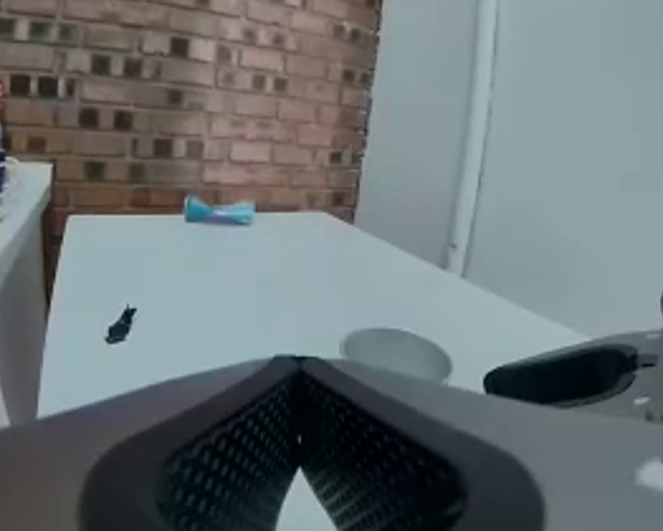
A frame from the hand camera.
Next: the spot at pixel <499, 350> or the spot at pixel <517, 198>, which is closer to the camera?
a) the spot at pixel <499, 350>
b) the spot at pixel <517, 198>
a) the spot at pixel <499, 350>
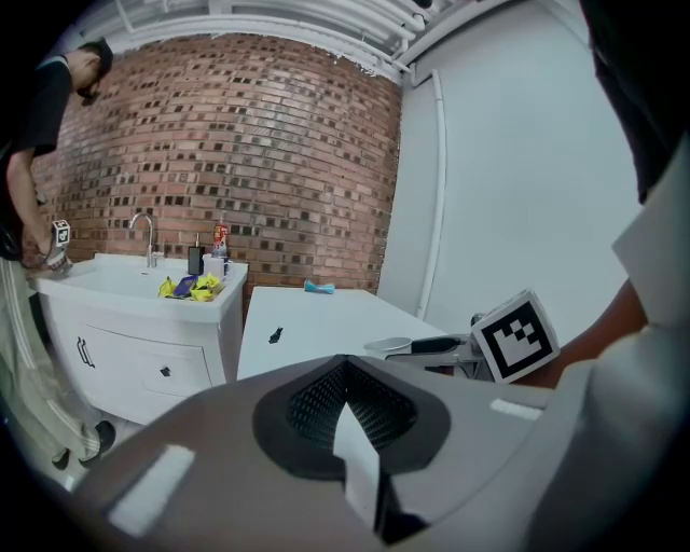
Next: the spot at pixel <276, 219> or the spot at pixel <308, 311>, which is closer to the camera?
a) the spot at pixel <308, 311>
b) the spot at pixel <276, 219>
a) the spot at pixel <308, 311>
